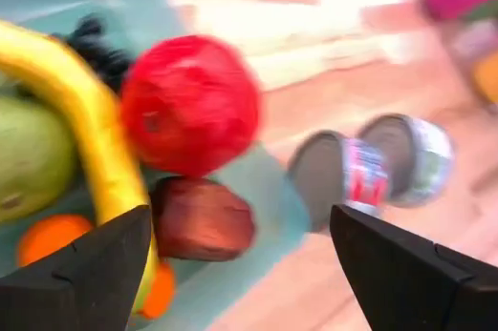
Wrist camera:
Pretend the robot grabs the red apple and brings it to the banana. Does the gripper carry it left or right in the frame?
left
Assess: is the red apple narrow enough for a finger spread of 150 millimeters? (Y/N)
Y
